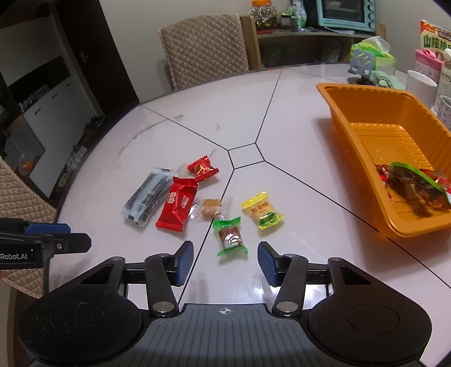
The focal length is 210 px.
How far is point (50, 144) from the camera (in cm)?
162.4
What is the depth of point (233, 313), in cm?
5.5
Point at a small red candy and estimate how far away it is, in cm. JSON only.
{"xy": [172, 218], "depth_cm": 23.3}
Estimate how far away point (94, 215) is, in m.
0.29
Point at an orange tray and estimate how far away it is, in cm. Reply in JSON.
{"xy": [381, 125], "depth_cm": 29.4}
